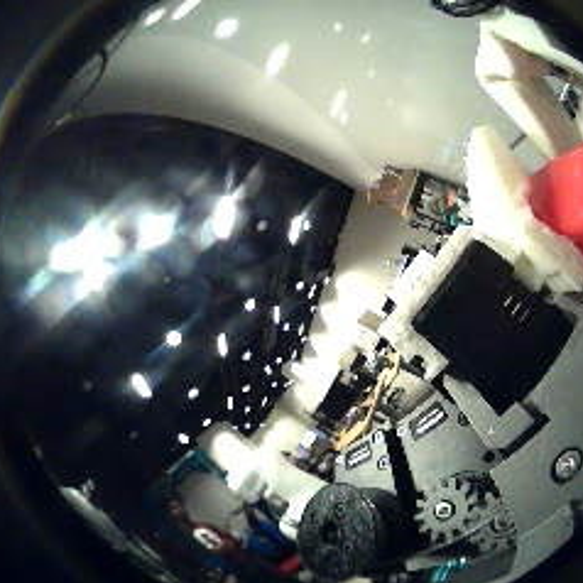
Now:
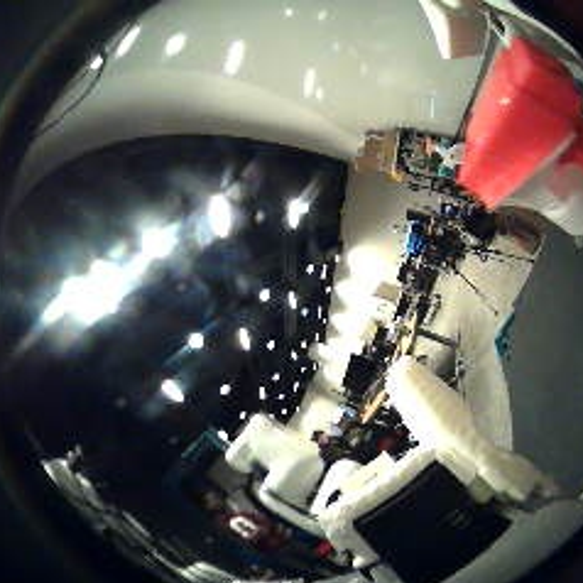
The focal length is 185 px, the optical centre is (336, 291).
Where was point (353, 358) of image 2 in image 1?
[336, 382]
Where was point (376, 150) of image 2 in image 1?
[392, 186]
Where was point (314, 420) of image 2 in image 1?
[280, 439]
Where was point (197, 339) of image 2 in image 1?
[176, 337]
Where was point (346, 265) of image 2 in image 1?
[334, 288]
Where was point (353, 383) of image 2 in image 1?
[331, 407]
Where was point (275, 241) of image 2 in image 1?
[272, 252]
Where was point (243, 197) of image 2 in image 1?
[247, 201]
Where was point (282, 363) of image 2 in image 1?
[254, 376]
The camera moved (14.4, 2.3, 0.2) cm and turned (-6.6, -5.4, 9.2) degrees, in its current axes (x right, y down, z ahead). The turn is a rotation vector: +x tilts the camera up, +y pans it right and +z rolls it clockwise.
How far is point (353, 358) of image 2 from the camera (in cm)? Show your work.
Same point in image 1: (336, 382)
Lens distortion: too large to triangulate
Depth by eye ~ 222.7 cm
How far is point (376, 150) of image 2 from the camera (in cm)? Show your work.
Same point in image 1: (392, 186)
Lens distortion: too large to triangulate
Depth by eye ~ 164.9 cm
